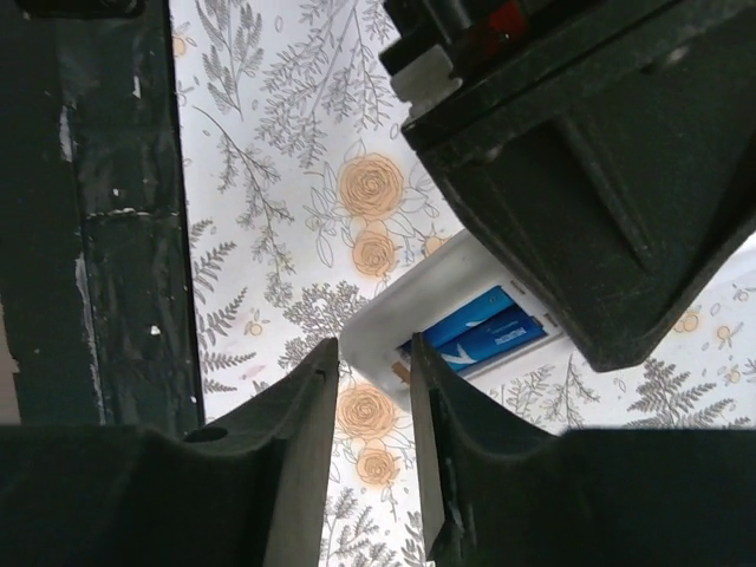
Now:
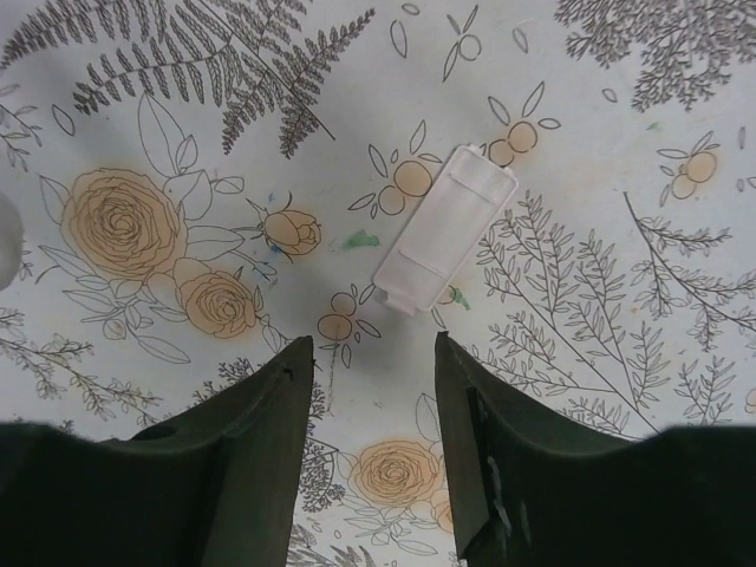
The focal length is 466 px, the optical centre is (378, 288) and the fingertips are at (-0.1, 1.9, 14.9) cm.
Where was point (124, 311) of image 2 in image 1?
[328, 219]
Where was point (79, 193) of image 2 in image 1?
[368, 159]
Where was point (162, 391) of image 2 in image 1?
[300, 270]
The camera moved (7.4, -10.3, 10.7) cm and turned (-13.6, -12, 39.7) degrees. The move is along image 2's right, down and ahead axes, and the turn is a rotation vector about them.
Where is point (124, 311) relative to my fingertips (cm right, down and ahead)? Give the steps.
Match in image 1: (328, 219)
Lens distortion: small
Without the rotation = (328, 219) rotated by (13.6, 12, -39.7) degrees = (346, 128)
Shift in x = 346 − 124 = 222 px
Pixels from centre = 346 − 378 = -32 px
Depth = (focal length × move right − pixels from centre × move ahead) / shift = (466 × 7.4 − (-32) × 10.7) / 222 = (3448.4 − (-342.4)) / 222 = 3790.8 / 222 = 17.1 cm
Right of the camera = (x − centre x) × depth / focal length = (124 − 378) × 17.1 / 466 = -9.3 cm
Down from the camera = (y − centre y) × depth / focal length = (311 − 288) × 17.1 / 466 = 0.8 cm
From the fingertips = (right, down, depth) − fingertips = (-9.3, 0.8, 17.1) − (-0.1, 1.9, 14.9) = (-9.2, -1.1, 2.2) cm
Between the fingers? no
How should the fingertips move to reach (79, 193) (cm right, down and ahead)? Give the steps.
Match in image 1: (368, 159)
Lens distortion: small
Without the rotation = (368, 159) rotated by (13.6, 12, -39.7) degrees = (335, 46)
Shift in x = 335 − 79 = 256 px
Pixels from centre = 335 − 378 = -43 px
Depth = (focal length × move right − pixels from centre × move ahead) / shift = (466 × 7.4 − (-43) × 10.7) / 256 = (3448.4 − (-460.1)) / 256 = 3908.5 / 256 = 15.3 cm
Right of the camera = (x − centre x) × depth / focal length = (79 − 378) × 15.3 / 466 = -9.8 cm
Down from the camera = (y − centre y) × depth / focal length = (193 − 288) × 15.3 / 466 = -3.1 cm
From the fingertips = (right, down, depth) − fingertips = (-9.8, -3.1, 15.3) − (-0.1, 1.9, 14.9) = (-9.7, -5.0, 0.4) cm
Between the fingers? no
